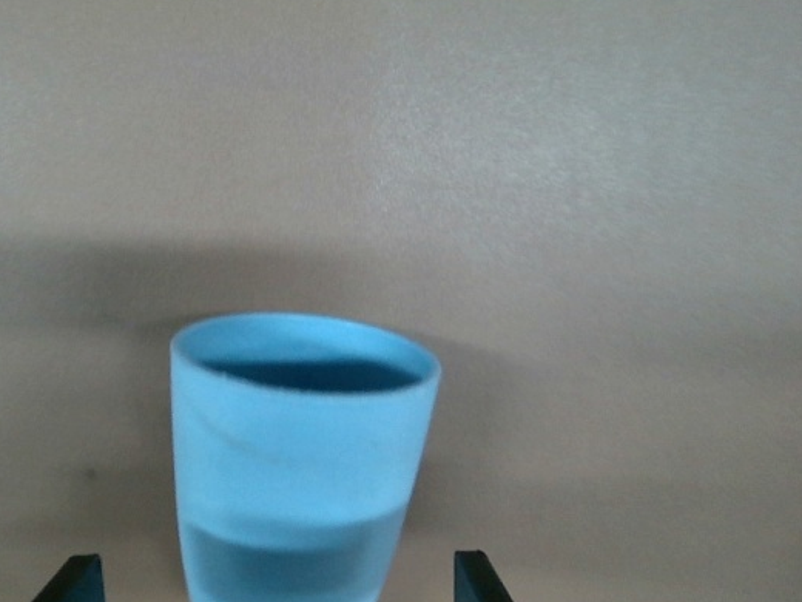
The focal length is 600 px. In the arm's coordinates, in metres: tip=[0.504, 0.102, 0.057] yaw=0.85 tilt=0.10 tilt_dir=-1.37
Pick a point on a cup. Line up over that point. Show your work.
Cup: at (293, 517)
Spot straight below the gripper: (283, 554)
Gap right in the picture: about 0.004 m
Gap up in the picture: about 0.013 m
Picture right, in the arm's axes = (cos(yaw), sin(yaw)) = (cos(0.85), sin(0.85)) = (0.660, 0.751)
Picture up, in the arm's axes = (-sin(yaw), cos(yaw)) = (-0.751, 0.660)
Move = gap right * picture right + gap up * picture up = 0.004 * (0.660, 0.751) + 0.013 * (-0.751, 0.660) = (-0.007, 0.012) m
Target = tip + move = (0.504, 0.102) + (-0.007, 0.012) = (0.497, 0.114) m
Distance to move = sqrt((-0.007)^2 + 0.012^2) = 0.014 m
Lined up before moving (within 0.02 m)? 0.014 < 0.02, so yes
